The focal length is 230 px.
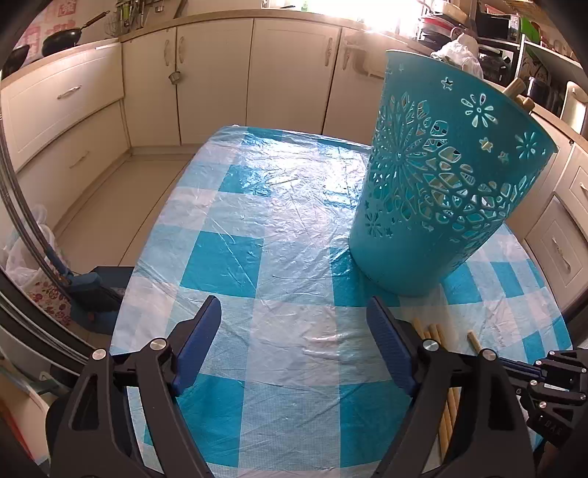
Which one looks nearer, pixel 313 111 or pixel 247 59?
pixel 247 59

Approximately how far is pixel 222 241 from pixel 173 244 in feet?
0.14

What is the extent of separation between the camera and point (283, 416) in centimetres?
9.7

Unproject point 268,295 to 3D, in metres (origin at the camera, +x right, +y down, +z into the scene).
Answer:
(-0.017, 0.039, 0.152)

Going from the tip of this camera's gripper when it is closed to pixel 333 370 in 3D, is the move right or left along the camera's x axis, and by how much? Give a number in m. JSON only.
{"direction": "right", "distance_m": 0.026}

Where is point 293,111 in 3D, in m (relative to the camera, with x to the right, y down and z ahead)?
(0.006, -0.587, 0.928)

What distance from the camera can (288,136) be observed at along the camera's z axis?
1.075 ft

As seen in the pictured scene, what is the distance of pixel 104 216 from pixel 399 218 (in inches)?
42.80

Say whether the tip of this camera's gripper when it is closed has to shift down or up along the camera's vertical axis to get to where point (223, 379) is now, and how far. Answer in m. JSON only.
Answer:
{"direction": "down", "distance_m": 0.046}

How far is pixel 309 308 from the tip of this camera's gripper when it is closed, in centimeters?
2.6

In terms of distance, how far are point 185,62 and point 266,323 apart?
1.15 meters

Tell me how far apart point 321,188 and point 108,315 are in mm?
550

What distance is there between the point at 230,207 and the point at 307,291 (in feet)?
0.36

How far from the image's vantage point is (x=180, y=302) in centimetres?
13.6

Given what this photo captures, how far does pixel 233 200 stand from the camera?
0.21m

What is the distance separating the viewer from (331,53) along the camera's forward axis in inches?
27.83

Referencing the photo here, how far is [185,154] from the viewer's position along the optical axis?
110.1 cm

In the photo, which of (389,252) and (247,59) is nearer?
(389,252)

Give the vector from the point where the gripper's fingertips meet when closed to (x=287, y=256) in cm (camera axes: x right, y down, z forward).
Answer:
(-0.3, -2.1, 4.8)

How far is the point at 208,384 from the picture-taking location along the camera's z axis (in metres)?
0.10

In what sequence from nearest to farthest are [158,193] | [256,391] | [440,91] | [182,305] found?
[440,91] → [256,391] → [182,305] → [158,193]

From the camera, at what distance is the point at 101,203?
791 millimetres

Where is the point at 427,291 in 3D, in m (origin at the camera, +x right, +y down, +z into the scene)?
(0.112, 0.043, 0.160)

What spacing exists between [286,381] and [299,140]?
31.6 cm

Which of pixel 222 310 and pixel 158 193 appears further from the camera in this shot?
pixel 158 193

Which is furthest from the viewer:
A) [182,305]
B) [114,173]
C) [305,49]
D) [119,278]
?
[114,173]

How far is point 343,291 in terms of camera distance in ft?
0.53
